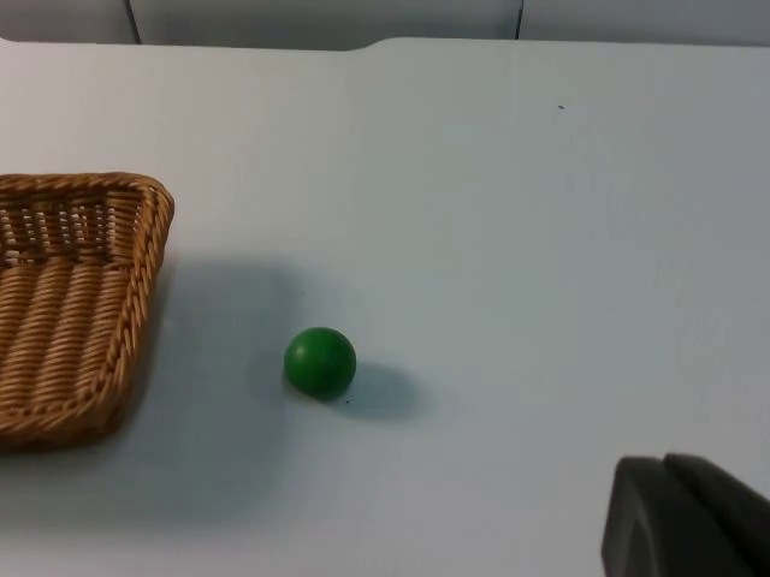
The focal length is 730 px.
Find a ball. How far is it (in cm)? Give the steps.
Pixel: (320, 362)
Opposite edges: (285, 351), (353, 374)
Span in pixels = sqrt((353 - 285)^2 + (374 - 351)^2) = 72 px
Actual span ≈ 4.3 cm
Distance from the camera = focal length * actual span / span in pixels = 730 * 4.3 / 72 = 43.6 cm
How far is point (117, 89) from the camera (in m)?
0.68
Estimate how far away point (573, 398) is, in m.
0.46
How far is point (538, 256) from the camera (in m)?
0.54
